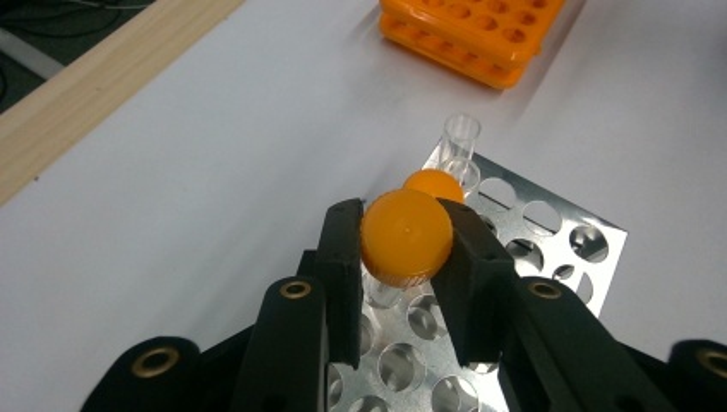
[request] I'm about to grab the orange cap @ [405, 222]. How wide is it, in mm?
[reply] Edge to edge, the orange cap @ [405, 222] spans 21 millimetres.
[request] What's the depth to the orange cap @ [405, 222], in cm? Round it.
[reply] The orange cap @ [405, 222] has a depth from the camera of 9 centimetres.
